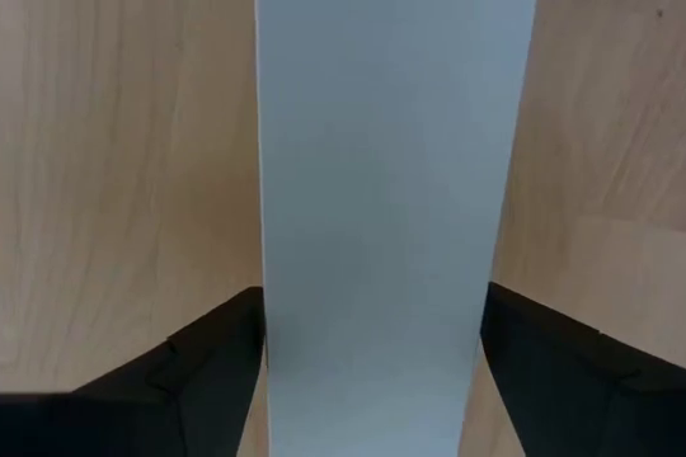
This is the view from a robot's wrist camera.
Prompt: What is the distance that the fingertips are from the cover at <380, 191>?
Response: ~3.9 cm.

